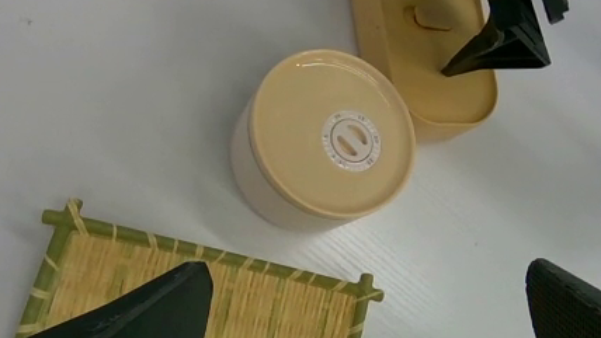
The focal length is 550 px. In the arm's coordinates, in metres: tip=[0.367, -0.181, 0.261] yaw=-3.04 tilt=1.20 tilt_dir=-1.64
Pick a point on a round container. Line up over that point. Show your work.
Round container: at (322, 146)
Spot straight below the gripper: (218, 331)
Offset right in the image ≈ 0.047 m
Offset up in the image ≈ 0.114 m
Image right, in the arm's axes = (cos(yaw), sin(yaw)) = (cos(-3.04), sin(-3.04)) = (-0.995, -0.101)
Image up, in the arm's axes = (-sin(yaw), cos(yaw)) = (0.101, -0.995)
Move = offset right × image right + offset up × image up = 0.047 × (-0.995, -0.101) + 0.114 × (0.101, -0.995) = (-0.035, -0.118) m
Target = tip + move = (0.367, -0.181) + (-0.035, -0.118) = (0.332, -0.299) m
Distance to move = √((-0.035)² + (-0.118)²) = 0.123 m
Already lined up (within 0.02 m)? 0.123 ≥ 0.02, so no
